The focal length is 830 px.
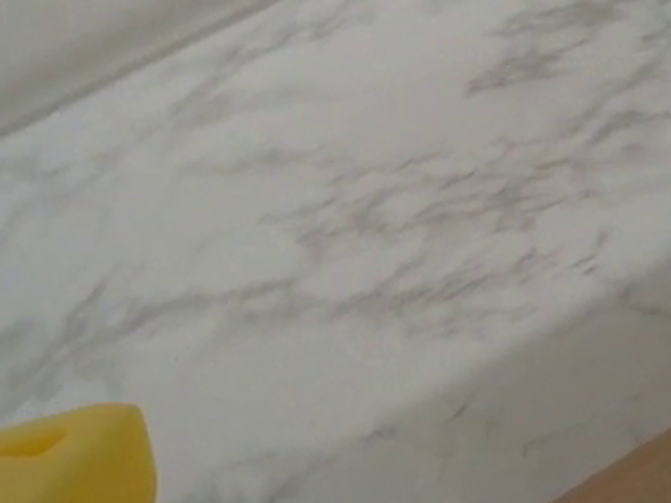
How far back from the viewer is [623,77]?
1.636 ft

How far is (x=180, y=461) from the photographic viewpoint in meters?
0.458

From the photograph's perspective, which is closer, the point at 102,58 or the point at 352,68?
the point at 352,68

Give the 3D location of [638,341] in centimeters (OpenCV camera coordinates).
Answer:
(15.4, 4.6, 41.2)

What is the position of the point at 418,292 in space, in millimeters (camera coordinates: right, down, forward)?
(47, 23, 466)

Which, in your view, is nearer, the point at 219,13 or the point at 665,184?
the point at 665,184

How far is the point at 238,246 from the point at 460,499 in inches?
8.22

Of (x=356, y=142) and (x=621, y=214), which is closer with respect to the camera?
(x=621, y=214)

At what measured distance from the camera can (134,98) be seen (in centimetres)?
62.0

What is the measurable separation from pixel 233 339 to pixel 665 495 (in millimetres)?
313

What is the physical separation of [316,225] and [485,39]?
175mm

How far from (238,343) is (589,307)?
19.7cm

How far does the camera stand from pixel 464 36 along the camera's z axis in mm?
556

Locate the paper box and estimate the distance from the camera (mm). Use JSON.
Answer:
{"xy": [669, 491], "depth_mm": 209}

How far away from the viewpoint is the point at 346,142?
0.538m

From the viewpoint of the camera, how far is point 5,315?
0.548 meters

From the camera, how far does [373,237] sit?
493 mm

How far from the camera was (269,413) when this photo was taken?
1.495ft
